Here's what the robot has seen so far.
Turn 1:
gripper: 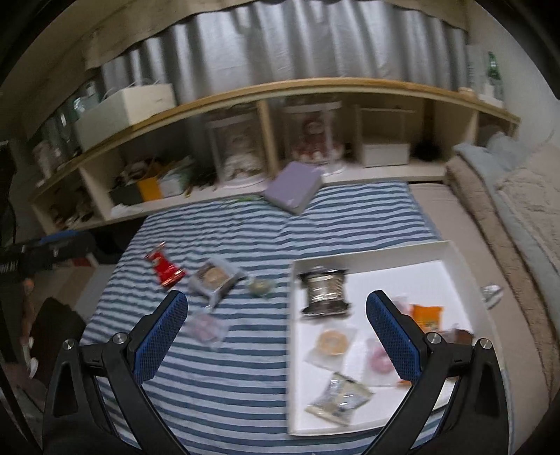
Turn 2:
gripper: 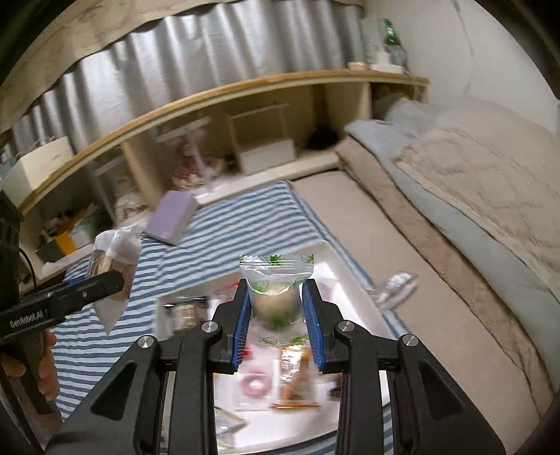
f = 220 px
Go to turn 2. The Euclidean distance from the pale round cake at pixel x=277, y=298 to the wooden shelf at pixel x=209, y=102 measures 48.1 centimetres.
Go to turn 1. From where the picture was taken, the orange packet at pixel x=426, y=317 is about 24.0 centimetres away.
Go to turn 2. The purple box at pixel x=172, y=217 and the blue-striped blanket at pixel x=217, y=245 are 14.6 centimetres apart.
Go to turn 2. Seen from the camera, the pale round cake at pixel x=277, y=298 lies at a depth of 10.8 centimetres.
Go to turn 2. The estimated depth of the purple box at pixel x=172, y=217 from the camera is 48.0 centimetres.
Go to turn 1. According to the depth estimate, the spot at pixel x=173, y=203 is 63.7 centimetres from the camera.
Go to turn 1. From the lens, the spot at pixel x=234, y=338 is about 29.7 centimetres away.
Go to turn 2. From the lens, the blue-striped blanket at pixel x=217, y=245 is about 44.7 centimetres away.
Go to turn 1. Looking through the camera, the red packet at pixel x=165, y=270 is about 38.8 centimetres away.
